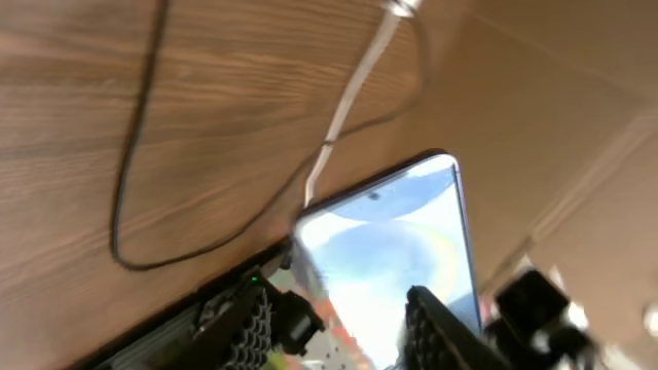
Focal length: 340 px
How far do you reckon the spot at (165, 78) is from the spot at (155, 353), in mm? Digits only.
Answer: 400
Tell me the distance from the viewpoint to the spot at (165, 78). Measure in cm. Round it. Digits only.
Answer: 26
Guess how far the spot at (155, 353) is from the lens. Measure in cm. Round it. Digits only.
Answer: 47
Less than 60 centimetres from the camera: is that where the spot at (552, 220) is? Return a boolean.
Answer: False
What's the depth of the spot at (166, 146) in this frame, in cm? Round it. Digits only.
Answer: 30
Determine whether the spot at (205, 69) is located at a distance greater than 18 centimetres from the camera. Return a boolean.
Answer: True
